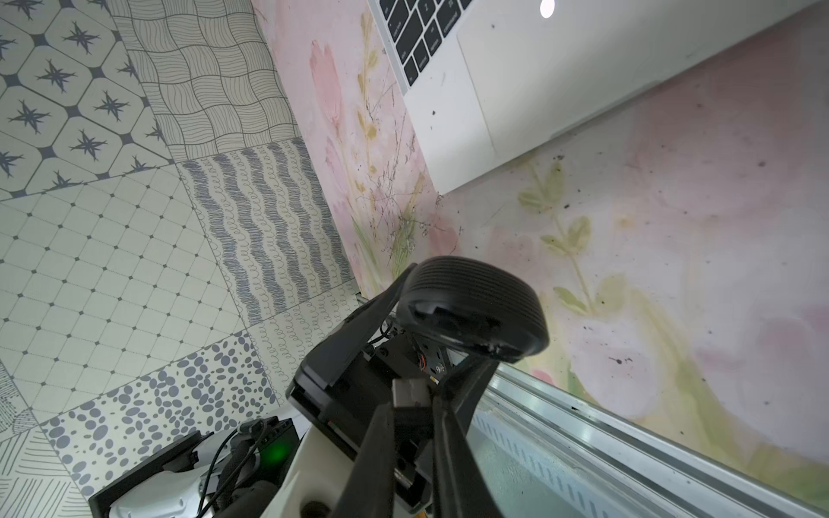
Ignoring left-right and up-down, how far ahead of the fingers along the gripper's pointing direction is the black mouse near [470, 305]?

Roughly 1.9 cm ahead of the tips.

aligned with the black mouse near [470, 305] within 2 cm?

No

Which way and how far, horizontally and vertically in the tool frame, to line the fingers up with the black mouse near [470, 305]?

Move the gripper 2.0 cm right and 2.9 cm up.

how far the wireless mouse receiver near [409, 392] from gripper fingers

Looks like 0.8 cm.

